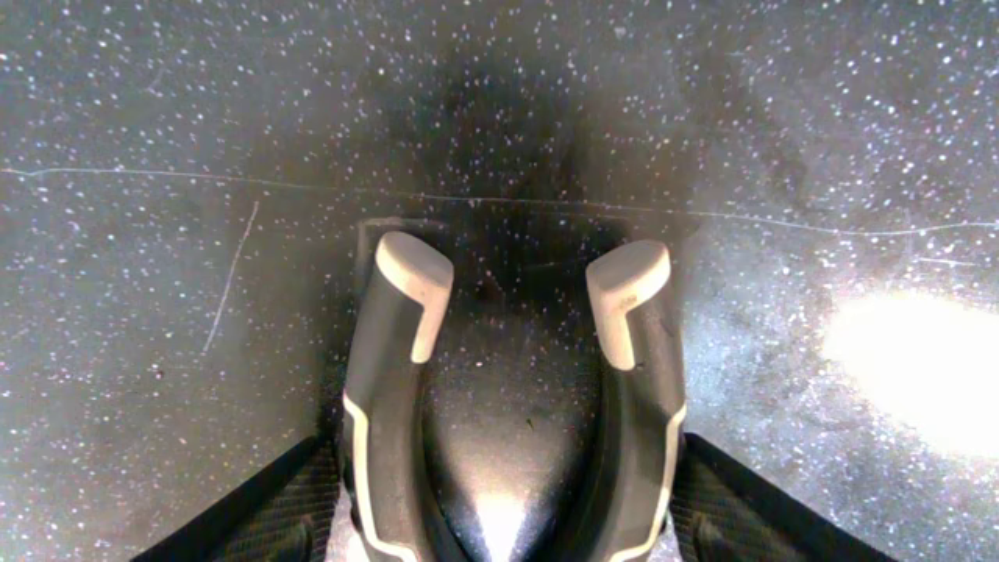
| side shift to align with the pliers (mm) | 22 to the right |
